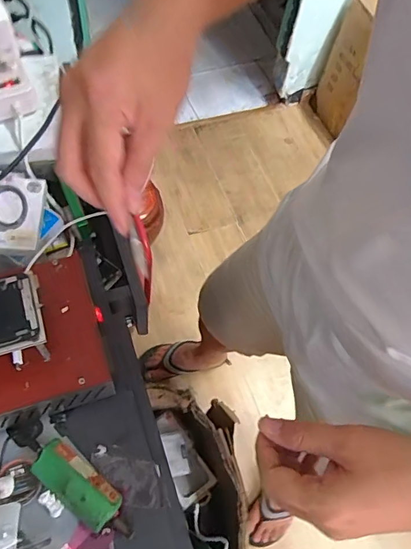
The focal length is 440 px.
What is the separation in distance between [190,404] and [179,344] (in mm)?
339

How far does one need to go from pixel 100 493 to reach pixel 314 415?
0.917ft

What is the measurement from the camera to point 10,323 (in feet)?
1.38

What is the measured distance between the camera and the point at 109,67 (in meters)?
0.27

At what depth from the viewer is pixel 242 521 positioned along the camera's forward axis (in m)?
0.92

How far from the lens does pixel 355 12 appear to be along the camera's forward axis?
149.6cm

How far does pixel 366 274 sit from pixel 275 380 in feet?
3.44

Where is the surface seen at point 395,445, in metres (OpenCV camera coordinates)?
(0.131, 0.119, 0.313)

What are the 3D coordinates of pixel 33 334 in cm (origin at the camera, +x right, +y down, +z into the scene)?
(-16.6, 5.8, 42.1)

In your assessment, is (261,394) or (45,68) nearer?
(45,68)

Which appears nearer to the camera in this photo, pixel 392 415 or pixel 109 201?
pixel 109 201

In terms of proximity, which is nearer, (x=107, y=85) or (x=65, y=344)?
(x=107, y=85)

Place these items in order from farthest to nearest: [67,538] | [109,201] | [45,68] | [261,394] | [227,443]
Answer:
[261,394] > [227,443] > [45,68] > [67,538] > [109,201]

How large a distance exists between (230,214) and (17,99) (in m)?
1.10

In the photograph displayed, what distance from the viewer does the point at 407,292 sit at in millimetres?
311

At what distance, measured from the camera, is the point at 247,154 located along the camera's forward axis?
1.77m

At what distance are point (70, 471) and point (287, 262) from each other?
0.33 metres

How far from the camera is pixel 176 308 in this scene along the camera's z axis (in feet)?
4.63

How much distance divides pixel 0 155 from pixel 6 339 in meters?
0.30

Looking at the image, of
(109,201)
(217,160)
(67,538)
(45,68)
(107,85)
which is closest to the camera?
(107,85)

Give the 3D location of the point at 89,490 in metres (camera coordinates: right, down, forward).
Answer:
(-0.119, 0.220, 0.445)

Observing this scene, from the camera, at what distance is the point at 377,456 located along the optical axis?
30.9 cm

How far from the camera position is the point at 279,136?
1797 mm
